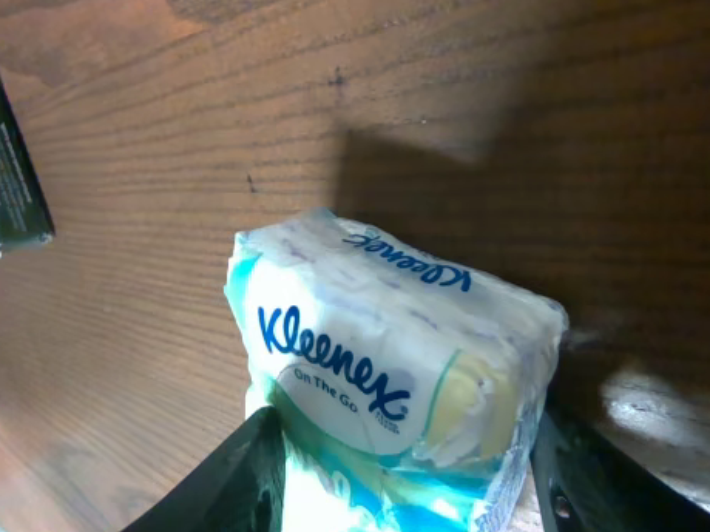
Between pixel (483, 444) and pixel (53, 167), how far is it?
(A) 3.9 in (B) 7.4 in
(B)
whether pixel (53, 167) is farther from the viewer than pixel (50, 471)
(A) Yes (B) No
(B)
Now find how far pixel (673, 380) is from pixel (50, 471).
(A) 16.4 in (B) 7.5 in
(A)
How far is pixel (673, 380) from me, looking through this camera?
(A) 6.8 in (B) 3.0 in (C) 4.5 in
(B)
